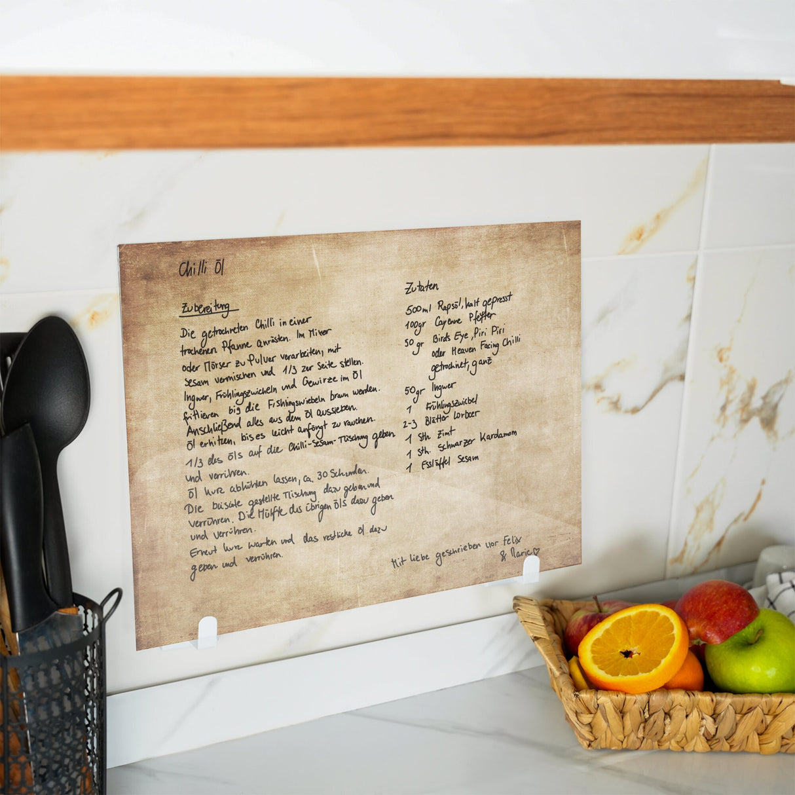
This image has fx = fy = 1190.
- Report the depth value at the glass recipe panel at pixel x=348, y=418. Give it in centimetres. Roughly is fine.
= 90
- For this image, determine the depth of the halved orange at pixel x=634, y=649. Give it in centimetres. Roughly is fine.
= 89
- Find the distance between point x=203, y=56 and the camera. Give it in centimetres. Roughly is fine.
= 53
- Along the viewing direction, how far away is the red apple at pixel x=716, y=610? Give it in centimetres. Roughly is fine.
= 92
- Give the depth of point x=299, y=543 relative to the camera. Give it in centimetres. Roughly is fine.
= 91
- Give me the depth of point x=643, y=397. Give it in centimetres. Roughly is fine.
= 100
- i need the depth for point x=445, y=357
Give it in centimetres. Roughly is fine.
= 92
